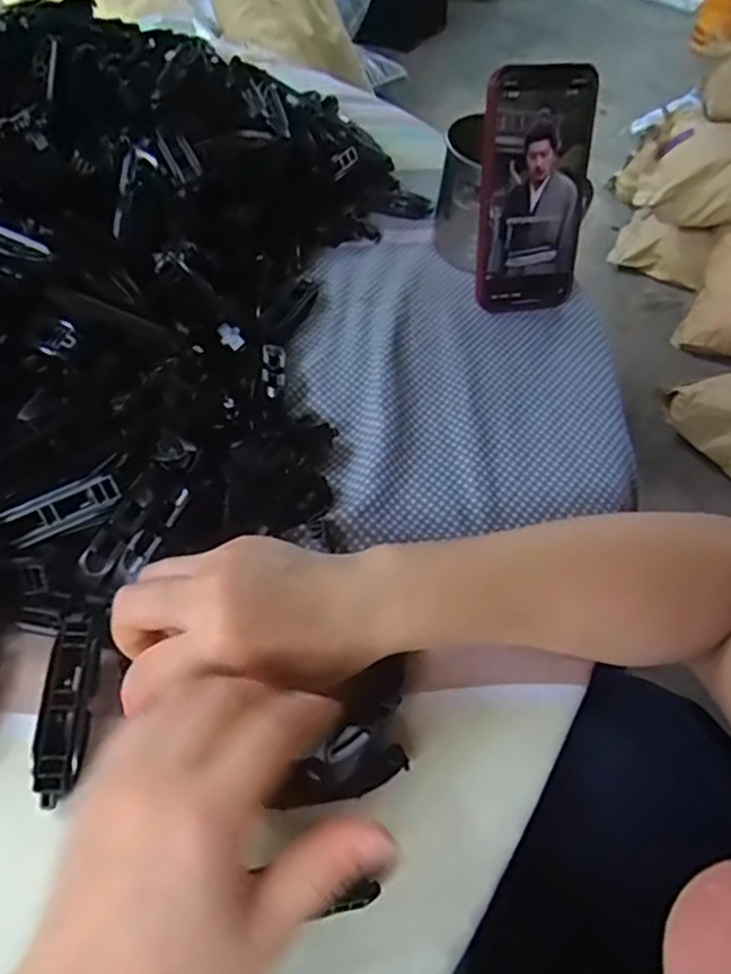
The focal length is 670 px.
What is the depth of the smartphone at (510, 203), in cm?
46.7
